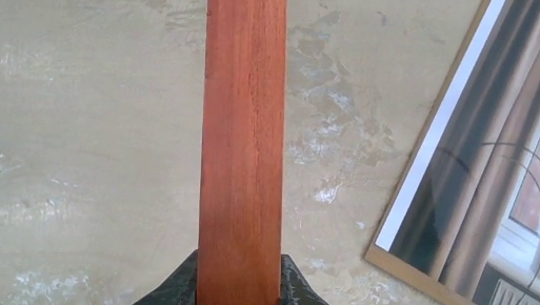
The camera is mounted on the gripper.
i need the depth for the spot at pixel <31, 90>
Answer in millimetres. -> ~407 mm
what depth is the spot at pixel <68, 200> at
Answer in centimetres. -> ~39.9 cm
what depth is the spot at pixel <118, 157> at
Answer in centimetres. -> ~41.6 cm
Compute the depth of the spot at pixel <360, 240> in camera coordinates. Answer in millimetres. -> ~461 mm
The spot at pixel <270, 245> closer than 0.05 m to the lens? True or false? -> false
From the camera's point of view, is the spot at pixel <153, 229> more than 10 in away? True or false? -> true
